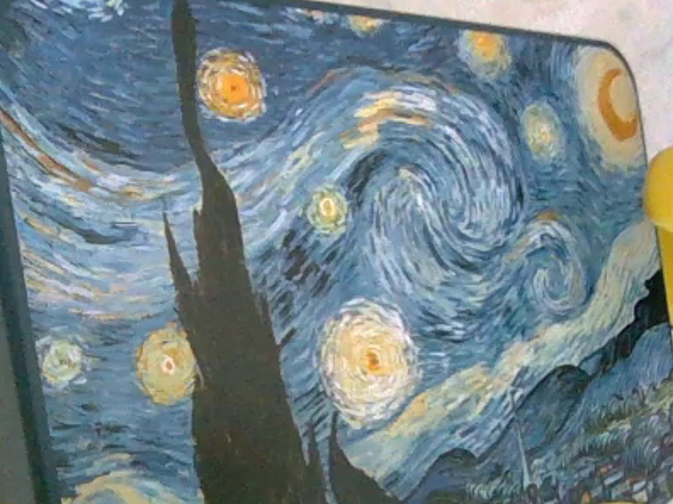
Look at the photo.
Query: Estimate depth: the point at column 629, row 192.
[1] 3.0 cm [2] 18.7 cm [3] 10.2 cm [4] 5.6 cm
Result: 2
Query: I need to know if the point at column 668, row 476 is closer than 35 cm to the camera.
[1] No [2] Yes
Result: 2
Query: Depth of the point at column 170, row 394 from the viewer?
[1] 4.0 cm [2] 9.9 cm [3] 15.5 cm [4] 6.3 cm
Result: 2
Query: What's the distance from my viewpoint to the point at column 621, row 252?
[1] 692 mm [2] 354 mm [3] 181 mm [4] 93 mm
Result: 3
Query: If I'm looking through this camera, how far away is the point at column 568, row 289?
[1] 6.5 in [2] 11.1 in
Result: 1
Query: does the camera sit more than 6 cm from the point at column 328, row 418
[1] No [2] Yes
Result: 2
